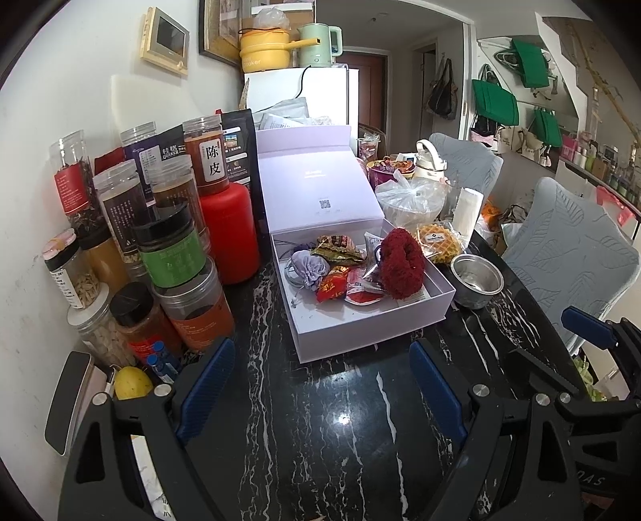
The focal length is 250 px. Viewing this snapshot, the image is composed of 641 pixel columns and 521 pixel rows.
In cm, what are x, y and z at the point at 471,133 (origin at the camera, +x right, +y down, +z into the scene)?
(123.0, -110.9, 147.6)

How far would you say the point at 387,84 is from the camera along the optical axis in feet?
9.250

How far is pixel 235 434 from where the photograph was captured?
21.0cm

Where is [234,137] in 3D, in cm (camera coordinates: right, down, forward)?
(-15.5, -24.6, 38.6)

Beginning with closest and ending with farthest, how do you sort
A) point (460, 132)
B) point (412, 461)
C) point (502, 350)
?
1. point (412, 461)
2. point (502, 350)
3. point (460, 132)

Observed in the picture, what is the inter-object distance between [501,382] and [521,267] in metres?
0.509

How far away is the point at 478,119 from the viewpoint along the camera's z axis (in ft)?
4.551

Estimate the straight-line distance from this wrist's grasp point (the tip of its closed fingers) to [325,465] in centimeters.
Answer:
16.7

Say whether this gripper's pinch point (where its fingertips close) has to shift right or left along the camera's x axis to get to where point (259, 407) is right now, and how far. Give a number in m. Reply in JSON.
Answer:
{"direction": "left", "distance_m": 0.066}

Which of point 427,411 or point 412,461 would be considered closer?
point 412,461

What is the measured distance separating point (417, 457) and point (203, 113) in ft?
3.131

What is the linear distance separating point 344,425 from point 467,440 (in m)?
0.211

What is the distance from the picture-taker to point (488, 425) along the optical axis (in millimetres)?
49

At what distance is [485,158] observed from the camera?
0.618 meters

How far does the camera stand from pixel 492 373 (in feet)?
0.818

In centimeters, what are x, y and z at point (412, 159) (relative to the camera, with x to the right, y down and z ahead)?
(32.2, -38.5, 74.7)

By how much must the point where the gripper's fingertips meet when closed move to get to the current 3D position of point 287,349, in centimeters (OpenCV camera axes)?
(-4.0, 6.6, 17.1)

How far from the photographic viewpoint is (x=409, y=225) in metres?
0.450

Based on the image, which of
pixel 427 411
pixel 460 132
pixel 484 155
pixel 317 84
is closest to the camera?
pixel 427 411

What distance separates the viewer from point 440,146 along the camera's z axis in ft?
2.762

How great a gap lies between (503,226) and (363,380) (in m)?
1.923

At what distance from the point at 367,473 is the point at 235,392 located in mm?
173

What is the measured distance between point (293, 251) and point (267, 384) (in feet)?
0.815

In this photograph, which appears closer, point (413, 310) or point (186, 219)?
point (186, 219)

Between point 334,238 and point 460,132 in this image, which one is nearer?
point 334,238

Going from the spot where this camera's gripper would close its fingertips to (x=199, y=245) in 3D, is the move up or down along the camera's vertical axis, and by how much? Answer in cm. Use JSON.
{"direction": "up", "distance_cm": 6.2}

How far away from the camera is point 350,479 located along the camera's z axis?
0.174 m
